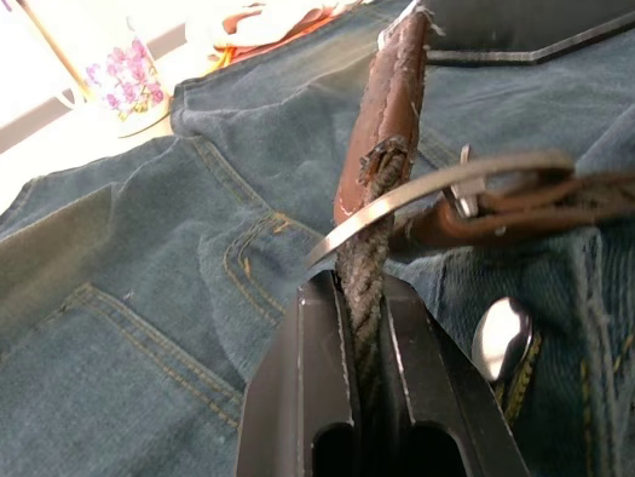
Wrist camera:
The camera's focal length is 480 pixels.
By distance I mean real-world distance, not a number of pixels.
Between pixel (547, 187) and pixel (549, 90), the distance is 7 in.
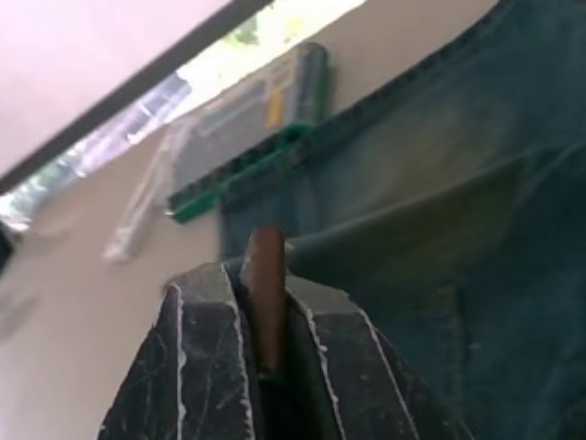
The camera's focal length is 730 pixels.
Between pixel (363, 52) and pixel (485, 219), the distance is 10 in.
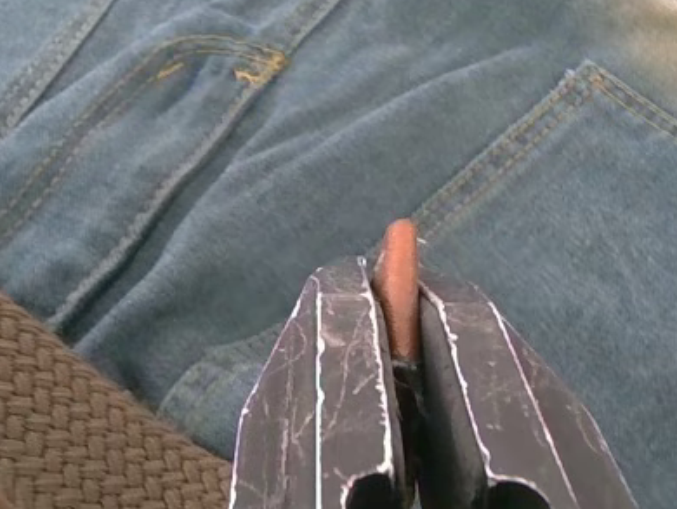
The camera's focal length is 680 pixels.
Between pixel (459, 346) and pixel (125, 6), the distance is 9 in.
